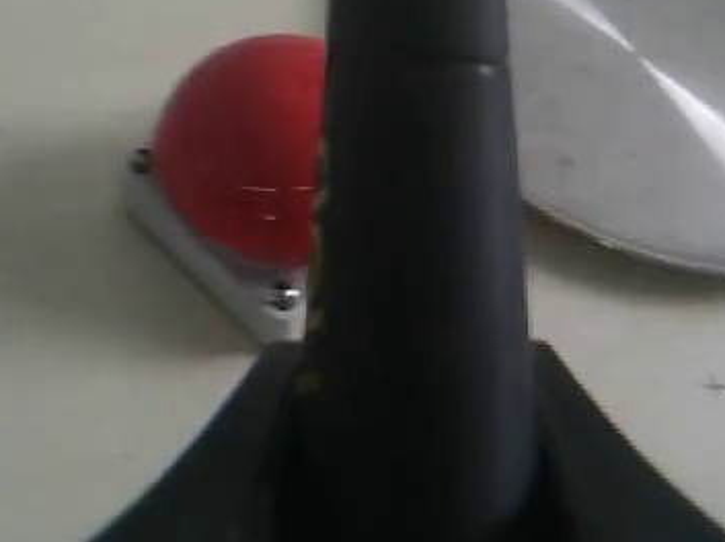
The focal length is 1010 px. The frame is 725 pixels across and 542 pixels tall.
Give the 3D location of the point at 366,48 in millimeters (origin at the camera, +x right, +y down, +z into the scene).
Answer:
(0, -24, 105)

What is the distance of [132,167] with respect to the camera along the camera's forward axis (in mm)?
361

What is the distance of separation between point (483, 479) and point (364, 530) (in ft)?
0.037

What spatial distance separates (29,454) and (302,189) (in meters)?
0.116

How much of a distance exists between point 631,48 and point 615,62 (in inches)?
0.63

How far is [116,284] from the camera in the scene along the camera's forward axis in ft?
1.190

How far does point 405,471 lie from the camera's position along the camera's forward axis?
0.087m

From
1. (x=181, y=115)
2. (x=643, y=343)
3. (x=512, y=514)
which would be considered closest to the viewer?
(x=512, y=514)

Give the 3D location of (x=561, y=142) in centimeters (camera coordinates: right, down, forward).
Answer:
(8.7, -5.6, 43.6)

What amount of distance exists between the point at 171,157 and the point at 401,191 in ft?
0.814

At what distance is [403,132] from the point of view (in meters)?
0.100

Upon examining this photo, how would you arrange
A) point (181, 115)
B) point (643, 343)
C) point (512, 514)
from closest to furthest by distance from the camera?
point (512, 514)
point (181, 115)
point (643, 343)

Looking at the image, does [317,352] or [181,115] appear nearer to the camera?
[317,352]

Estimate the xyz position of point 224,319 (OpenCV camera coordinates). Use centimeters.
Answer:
(-4.8, 1.6, 36.3)

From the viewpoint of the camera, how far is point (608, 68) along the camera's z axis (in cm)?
46.8

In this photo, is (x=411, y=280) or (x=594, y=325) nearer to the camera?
(x=411, y=280)

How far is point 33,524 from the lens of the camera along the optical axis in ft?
1.037

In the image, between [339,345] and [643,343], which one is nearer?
[339,345]

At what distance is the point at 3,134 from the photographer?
1.279 ft

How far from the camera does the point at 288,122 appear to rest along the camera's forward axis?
32.2 cm

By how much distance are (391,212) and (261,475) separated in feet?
0.088

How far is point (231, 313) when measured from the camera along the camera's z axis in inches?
14.19

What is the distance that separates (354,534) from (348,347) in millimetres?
18
